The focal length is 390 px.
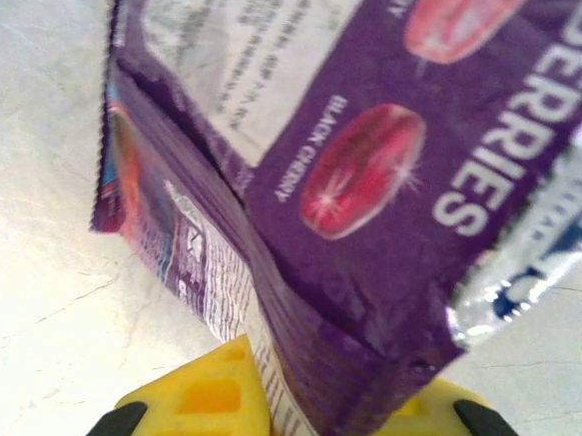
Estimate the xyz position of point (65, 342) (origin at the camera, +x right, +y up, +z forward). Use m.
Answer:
(-0.117, -0.065, 0.204)

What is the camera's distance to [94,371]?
0.676ft

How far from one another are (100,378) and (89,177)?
4.42 inches

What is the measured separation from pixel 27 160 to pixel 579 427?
241 mm

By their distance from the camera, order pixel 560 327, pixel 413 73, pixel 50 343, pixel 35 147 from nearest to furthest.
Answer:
pixel 413 73 → pixel 560 327 → pixel 35 147 → pixel 50 343

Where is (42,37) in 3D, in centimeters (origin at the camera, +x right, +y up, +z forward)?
(-9.3, 6.8, 14.6)

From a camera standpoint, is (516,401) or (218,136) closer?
(218,136)

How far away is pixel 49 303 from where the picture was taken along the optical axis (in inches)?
7.75

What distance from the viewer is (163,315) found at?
17.8 centimetres

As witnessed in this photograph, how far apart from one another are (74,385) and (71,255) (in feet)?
0.274

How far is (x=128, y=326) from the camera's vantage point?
18.7cm

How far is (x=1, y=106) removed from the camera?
0.162m

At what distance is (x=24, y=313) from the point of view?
0.205 metres

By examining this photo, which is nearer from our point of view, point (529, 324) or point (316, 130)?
point (316, 130)

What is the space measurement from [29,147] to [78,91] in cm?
3.8

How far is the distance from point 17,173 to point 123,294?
0.071 m

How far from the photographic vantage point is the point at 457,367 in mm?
146

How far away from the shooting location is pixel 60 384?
21.8 cm

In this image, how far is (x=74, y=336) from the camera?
20.0cm

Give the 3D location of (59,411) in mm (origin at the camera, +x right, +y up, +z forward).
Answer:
(-134, -112, 227)

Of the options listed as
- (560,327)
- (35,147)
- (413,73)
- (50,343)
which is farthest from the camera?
(50,343)

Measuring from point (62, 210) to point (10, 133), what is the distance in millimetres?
38

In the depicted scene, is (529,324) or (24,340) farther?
(24,340)
